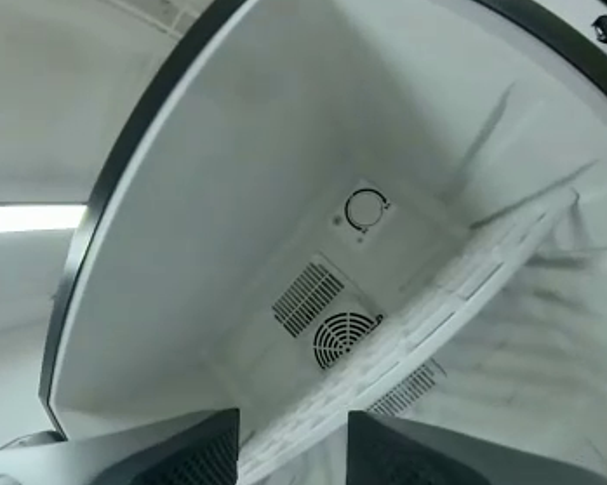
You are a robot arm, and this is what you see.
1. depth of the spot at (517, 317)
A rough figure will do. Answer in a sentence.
It's 219 mm away.
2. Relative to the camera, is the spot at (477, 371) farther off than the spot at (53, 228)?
nope
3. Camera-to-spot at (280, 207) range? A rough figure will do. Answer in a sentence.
I'd say 244 mm.
